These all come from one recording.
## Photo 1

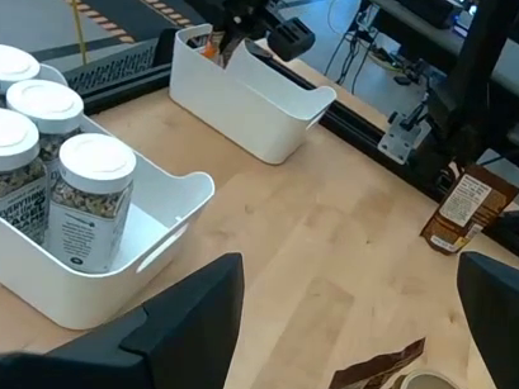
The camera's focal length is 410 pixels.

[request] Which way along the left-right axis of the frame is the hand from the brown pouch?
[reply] left
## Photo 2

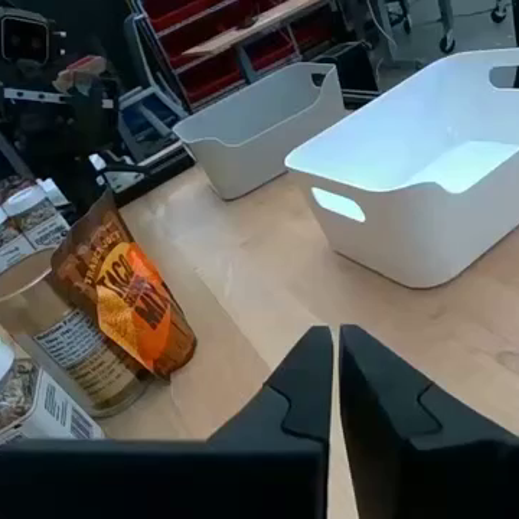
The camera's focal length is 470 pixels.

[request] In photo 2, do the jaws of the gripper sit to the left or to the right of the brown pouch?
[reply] right
